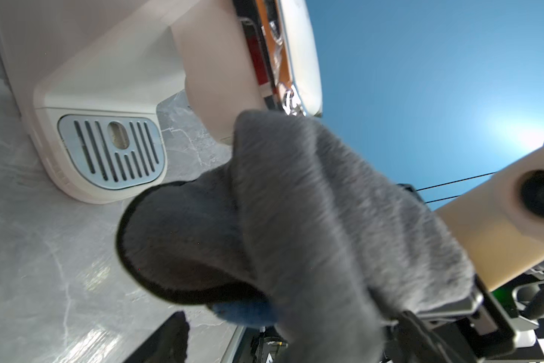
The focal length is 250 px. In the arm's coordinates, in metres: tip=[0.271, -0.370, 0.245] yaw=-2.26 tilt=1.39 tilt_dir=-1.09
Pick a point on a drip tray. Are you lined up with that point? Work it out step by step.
Drip tray: pixel (114, 147)
Spot straight below the gripper: (256, 328)
Error right in the picture ≈ -0.011 m
Error up in the picture ≈ 0.163 m
Picture right, in the arm's axes = (cos(yaw), sin(yaw)) = (cos(-2.26), sin(-2.26)) = (-0.636, -0.772)
Picture up, in the arm's axes = (-sin(yaw), cos(yaw)) = (0.772, -0.636)
Move = error right × picture right + error up × picture up = -0.011 × (-0.636, -0.772) + 0.163 × (0.772, -0.636) = (0.133, -0.095) m
Goal = tip + move = (0.271, -0.370) + (0.133, -0.095) = (0.404, -0.465) m
Distance to move = √(0.133² + (-0.095)²) = 0.163 m
Lined up (within 0.02 m)? 0.163 ≥ 0.02, so no
